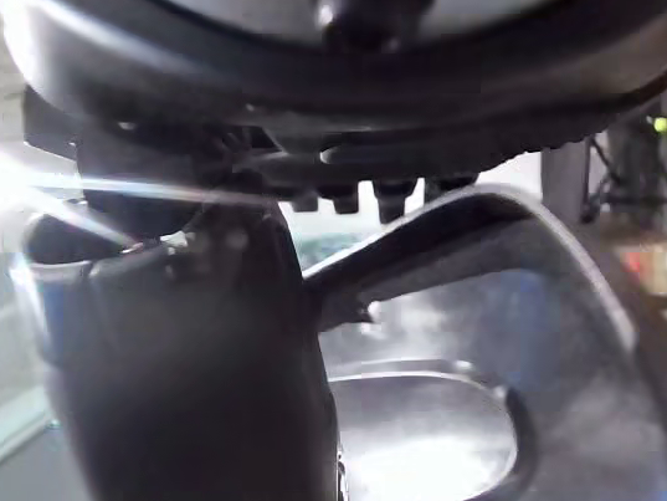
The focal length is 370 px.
[INFO] est. distance the spot at pixel (472, 307) to the spot at pixel (519, 361) (mm): 20
[INFO] closest between the spot at pixel (519, 361) and the spot at pixel (273, 433): spot at pixel (273, 433)
[INFO] the spot at pixel (385, 260) range from camera (mm): 98
